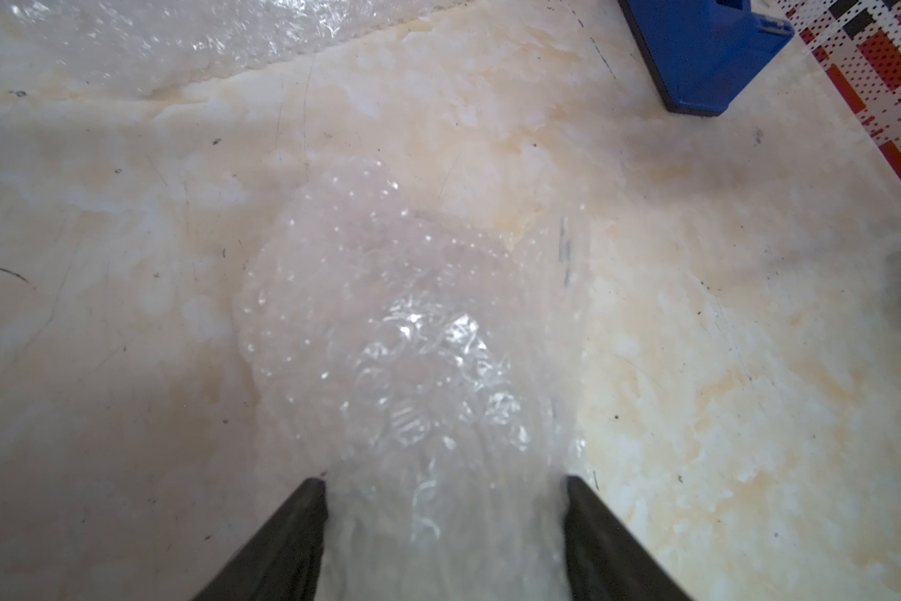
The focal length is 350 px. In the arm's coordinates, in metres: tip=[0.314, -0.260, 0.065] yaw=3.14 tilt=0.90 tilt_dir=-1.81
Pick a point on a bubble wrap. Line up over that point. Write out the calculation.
Bubble wrap: pixel (228, 33)
Where the gripper would land: (400, 482)
Offset right in the image ≈ -0.094 m
Offset up in the image ≈ 0.181 m
Image right, in the arm's axes = (cos(yaw), sin(yaw)) = (cos(3.14), sin(3.14)) = (-1.000, 0.002)
Image up, in the arm's axes = (-sin(yaw), cos(yaw)) = (-0.002, -1.000)
Move = offset right × image right + offset up × image up = -0.094 × (-1.000, 0.002) + 0.181 × (-0.002, -1.000) = (0.094, -0.181) m
Target = tip + move = (0.314, -0.260) + (0.094, -0.181) = (0.408, -0.441) m
Length of the move = √(0.094² + (-0.181)²) = 0.204 m
Already lined up (within 0.02 m)? 0.204 ≥ 0.02, so no
